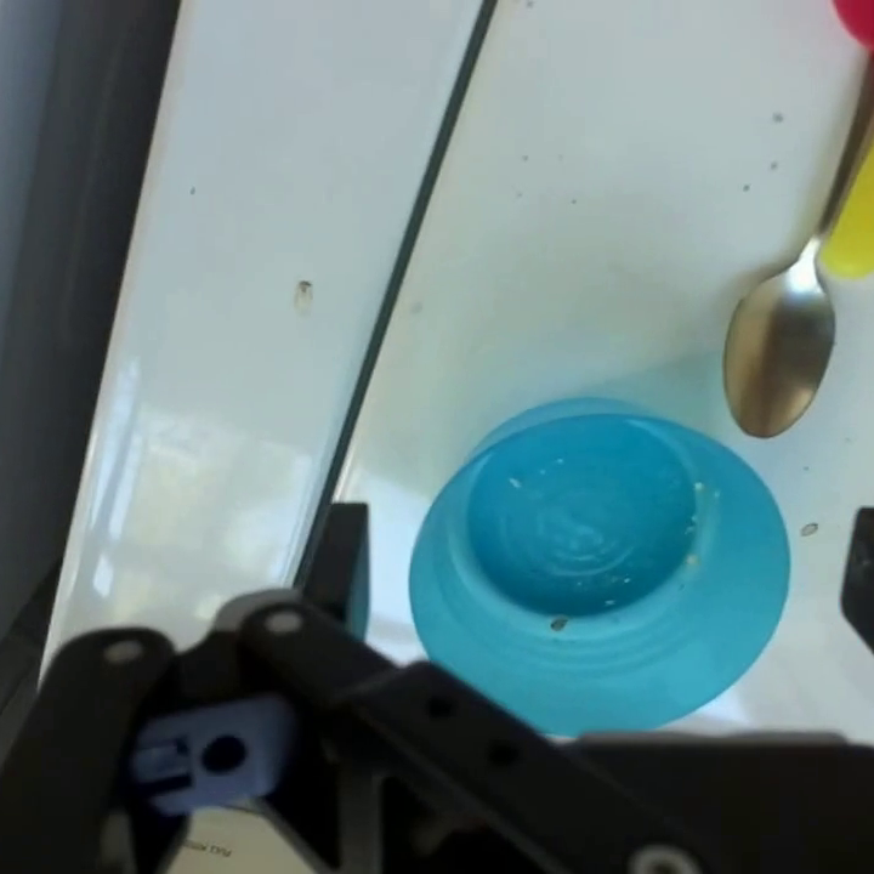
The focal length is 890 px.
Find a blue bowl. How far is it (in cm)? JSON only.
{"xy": [600, 572], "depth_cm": 33.0}
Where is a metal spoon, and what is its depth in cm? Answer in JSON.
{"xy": [783, 317], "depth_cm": 28.0}
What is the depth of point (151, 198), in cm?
27.9
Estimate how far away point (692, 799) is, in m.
0.09
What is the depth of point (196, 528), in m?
0.33
